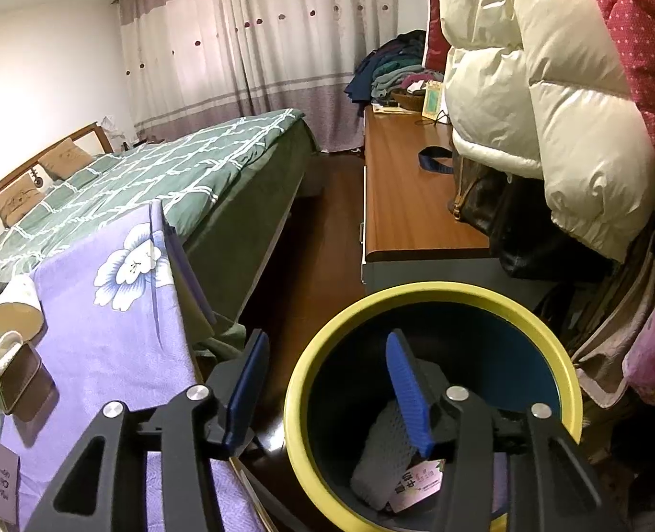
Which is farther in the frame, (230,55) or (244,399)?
(230,55)

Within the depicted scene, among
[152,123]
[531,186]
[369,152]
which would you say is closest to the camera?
[531,186]

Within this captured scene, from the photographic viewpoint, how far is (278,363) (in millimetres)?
1067

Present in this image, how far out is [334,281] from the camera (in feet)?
4.590

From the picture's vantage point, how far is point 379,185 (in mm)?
759

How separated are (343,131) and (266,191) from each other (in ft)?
5.684

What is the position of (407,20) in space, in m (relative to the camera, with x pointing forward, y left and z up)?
(1.949, -0.747, 2.281)

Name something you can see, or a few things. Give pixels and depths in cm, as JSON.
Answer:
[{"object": "yellow-rimmed bin", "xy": [301, 425], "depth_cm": 18.8}, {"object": "pink printed packet", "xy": [418, 488], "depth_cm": 28.5}, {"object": "green checked bed", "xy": [147, 175], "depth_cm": 127.6}]

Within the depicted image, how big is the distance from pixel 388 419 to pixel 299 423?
0.629 feet

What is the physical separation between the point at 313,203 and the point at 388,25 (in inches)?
76.28

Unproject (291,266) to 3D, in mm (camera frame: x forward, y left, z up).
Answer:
(1519, 186, -2)

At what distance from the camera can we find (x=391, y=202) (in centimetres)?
67.7

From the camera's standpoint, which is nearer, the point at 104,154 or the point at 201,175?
the point at 201,175

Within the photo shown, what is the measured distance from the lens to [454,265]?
522mm

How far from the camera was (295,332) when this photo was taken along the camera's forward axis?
1.185 metres

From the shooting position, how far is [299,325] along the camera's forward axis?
47.58 inches

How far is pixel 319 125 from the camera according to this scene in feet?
8.499

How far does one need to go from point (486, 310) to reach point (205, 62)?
323.6 cm
